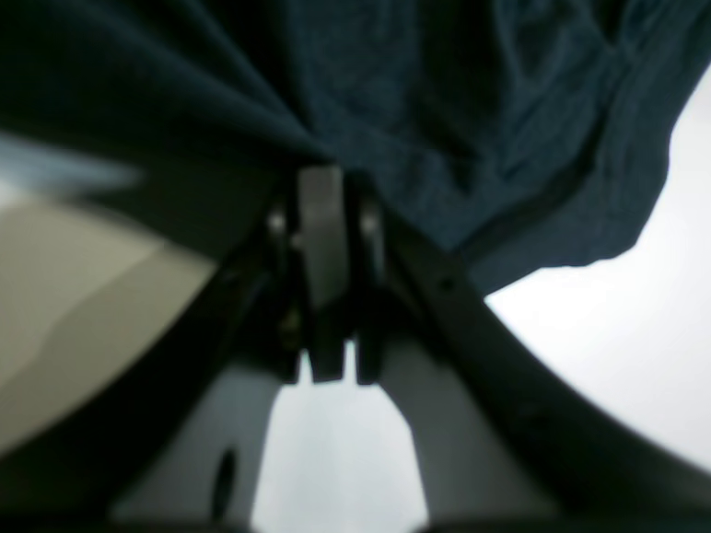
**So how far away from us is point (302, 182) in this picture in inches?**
Around 3.8 inches

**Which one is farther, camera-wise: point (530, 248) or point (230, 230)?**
Point (530, 248)

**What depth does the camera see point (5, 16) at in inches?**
Around 4.0 inches

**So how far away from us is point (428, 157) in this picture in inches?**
Around 5.7 inches

